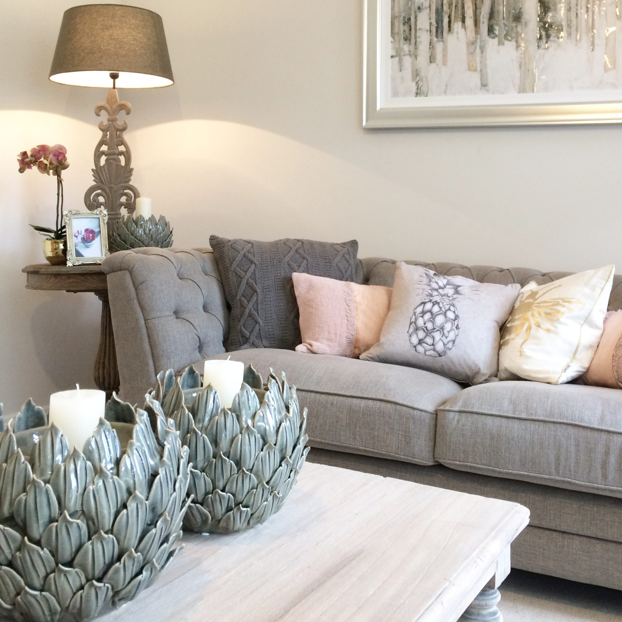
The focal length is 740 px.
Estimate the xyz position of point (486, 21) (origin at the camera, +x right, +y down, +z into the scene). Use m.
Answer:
(0.64, -1.05, 2.66)

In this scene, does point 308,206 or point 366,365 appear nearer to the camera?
point 366,365

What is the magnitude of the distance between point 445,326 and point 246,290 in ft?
2.19

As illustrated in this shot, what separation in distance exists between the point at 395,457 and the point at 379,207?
134cm

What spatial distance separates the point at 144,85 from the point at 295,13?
0.70 metres

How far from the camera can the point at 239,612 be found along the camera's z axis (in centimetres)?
73

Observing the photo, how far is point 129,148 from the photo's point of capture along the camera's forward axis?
326 centimetres

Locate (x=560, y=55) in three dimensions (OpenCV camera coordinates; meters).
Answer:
(0.87, -0.89, 2.55)

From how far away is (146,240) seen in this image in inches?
108

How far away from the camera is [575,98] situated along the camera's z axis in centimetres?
254

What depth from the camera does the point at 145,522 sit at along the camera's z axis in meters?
0.70

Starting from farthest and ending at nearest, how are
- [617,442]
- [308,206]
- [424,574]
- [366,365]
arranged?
[308,206], [366,365], [617,442], [424,574]

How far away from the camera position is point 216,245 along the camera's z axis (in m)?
2.49

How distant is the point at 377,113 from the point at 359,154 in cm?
18

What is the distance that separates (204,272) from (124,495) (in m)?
1.82

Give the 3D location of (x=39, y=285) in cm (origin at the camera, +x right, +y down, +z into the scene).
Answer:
(-99, -9, 269)

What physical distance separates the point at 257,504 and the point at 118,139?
240 centimetres

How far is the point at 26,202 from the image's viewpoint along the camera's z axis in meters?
3.03

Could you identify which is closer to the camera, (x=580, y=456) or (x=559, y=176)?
(x=580, y=456)

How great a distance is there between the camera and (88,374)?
3397 millimetres

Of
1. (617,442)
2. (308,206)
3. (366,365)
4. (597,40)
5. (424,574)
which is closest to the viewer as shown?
(424,574)

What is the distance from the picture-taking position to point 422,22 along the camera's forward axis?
2782 millimetres

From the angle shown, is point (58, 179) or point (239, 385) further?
point (58, 179)
